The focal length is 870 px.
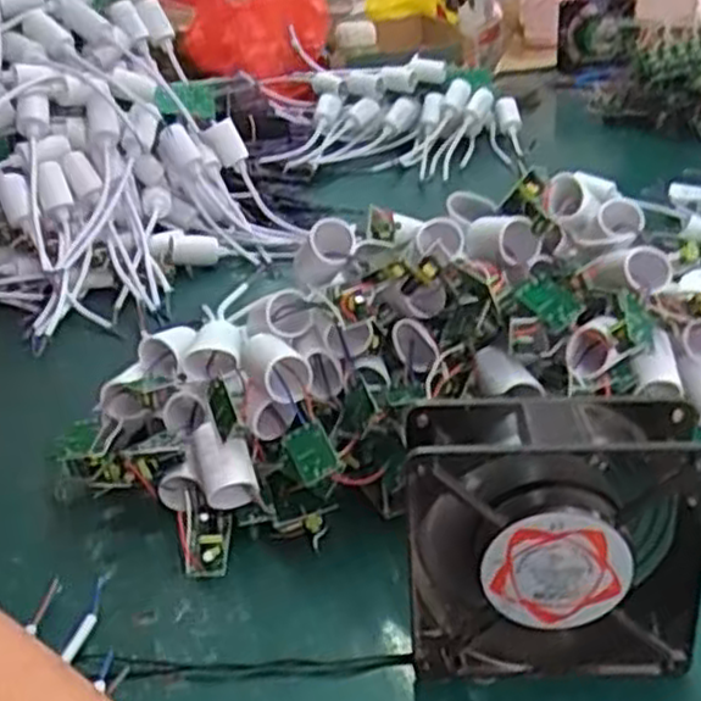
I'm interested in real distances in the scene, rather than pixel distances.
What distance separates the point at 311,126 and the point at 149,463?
2.378 ft

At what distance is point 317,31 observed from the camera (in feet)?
4.547

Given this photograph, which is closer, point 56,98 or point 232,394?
point 232,394

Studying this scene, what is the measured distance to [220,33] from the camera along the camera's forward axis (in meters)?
1.348

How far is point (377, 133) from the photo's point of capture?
1160mm

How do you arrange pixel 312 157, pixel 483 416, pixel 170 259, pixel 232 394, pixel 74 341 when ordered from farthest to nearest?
pixel 312 157 → pixel 170 259 → pixel 74 341 → pixel 232 394 → pixel 483 416

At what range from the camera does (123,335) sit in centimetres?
72.7

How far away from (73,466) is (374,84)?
30.66 inches

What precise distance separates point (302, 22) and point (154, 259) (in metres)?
0.709

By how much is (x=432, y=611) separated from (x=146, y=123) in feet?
2.030

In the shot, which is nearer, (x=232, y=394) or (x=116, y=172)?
(x=232, y=394)

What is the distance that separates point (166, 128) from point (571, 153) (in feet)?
2.320

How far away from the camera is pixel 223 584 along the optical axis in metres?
0.452

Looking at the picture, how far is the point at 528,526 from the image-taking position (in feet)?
1.141

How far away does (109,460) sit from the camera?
527 millimetres

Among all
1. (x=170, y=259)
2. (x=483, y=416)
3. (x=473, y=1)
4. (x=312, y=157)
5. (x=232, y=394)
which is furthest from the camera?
(x=473, y=1)

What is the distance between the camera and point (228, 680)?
39.6cm

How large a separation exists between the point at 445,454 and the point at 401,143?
87.0cm

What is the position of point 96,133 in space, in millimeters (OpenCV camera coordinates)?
(-242, -207, 831)

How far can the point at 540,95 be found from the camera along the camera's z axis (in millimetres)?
1341

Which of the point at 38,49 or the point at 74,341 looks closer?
the point at 74,341

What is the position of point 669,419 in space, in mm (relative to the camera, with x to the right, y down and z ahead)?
(132, 29, 360)

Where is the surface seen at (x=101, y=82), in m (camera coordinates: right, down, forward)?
(-0.243, -0.262, 0.851)
